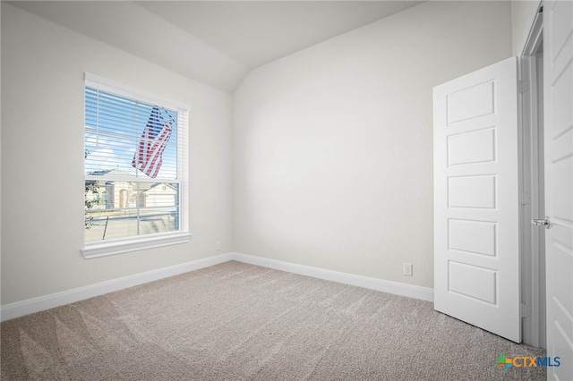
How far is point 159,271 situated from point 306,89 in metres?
3.11

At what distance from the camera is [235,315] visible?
2535 millimetres

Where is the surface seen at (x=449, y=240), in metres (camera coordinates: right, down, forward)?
(1.46, 0.44, 2.48)

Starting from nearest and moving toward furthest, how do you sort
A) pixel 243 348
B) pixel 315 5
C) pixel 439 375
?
pixel 439 375
pixel 243 348
pixel 315 5

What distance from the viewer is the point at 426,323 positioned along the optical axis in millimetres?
2330

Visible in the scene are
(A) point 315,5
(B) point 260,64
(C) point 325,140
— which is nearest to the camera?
(A) point 315,5

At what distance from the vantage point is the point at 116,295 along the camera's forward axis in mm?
3029

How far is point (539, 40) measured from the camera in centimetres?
186

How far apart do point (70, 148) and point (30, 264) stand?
3.86ft

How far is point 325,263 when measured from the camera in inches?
141

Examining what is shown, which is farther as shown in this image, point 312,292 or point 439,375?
point 312,292

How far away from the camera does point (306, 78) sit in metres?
3.79

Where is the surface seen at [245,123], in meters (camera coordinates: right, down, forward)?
(-0.66, -1.09, 4.52)

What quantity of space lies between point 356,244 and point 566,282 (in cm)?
218

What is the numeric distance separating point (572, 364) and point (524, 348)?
3.55ft

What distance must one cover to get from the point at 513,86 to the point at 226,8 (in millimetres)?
2783

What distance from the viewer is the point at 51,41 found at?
9.05 feet

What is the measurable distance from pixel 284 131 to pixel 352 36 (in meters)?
1.48

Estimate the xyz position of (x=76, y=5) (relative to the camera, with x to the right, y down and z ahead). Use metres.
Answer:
(-2.05, -1.80, 2.71)

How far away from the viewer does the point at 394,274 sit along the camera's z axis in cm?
305

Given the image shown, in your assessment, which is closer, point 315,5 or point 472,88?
point 472,88

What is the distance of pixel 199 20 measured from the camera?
125 inches

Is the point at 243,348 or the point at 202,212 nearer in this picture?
the point at 243,348
